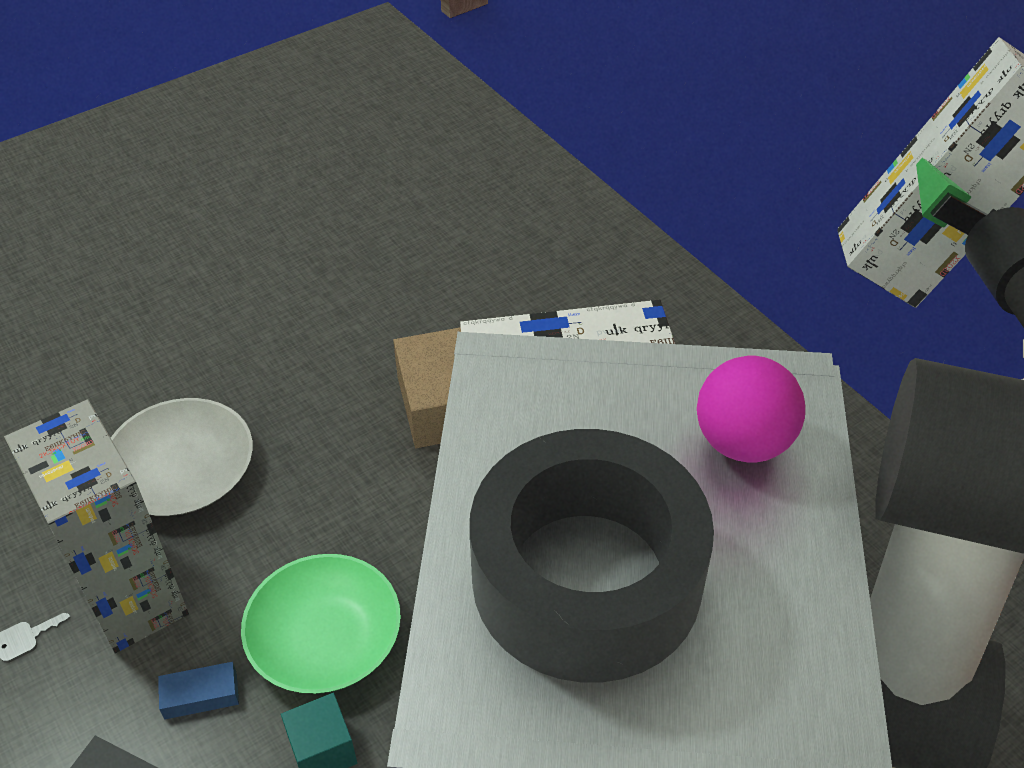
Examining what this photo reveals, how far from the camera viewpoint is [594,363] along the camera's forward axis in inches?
27.26

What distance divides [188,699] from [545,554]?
39.7cm

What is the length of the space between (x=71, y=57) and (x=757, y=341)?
2.386 metres

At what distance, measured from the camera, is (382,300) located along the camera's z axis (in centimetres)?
117.4

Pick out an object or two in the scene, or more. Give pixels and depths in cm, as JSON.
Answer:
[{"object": "box", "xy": [964, 154], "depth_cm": 93.5}, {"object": "ball", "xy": [751, 409], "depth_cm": 60.3}]

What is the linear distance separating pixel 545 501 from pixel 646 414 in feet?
0.321

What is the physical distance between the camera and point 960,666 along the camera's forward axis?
673mm

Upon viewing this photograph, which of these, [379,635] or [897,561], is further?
[379,635]

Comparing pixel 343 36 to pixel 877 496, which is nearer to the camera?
pixel 877 496

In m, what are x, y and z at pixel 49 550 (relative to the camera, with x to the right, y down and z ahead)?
(-0.382, 0.137, 0.979)

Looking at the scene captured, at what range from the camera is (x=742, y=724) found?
0.542 meters

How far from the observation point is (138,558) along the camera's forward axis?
2.822 ft

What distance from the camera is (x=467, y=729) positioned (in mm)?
541

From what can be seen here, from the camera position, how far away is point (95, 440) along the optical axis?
32.74 inches

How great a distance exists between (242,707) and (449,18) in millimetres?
2483

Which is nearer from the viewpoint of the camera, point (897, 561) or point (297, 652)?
point (897, 561)

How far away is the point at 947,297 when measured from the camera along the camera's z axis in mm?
2370

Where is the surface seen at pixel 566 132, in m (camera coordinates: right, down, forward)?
(0.126, -0.580, 2.740)
